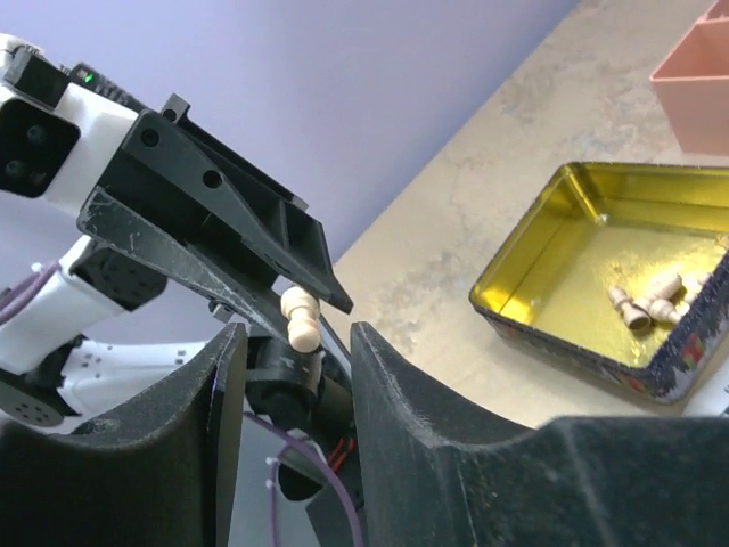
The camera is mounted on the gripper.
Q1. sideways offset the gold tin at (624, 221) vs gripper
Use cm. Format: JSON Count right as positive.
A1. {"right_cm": 29.6}

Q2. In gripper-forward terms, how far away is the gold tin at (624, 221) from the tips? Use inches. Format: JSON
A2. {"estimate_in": 9.5}

